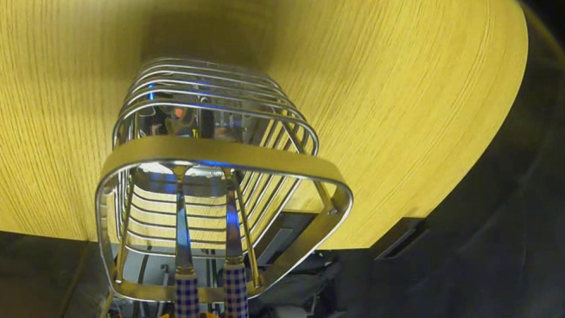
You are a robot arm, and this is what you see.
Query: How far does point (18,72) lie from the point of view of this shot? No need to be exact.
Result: ~109 mm
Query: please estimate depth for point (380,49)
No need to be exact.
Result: ~172 mm
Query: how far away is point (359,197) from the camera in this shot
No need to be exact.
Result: ~276 mm
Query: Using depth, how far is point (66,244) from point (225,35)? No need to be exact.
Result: ~466 mm
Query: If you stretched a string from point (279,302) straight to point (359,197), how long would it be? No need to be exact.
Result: ~958 mm
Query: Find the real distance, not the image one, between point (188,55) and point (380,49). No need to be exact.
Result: ~124 mm
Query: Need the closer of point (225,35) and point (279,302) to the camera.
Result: point (225,35)
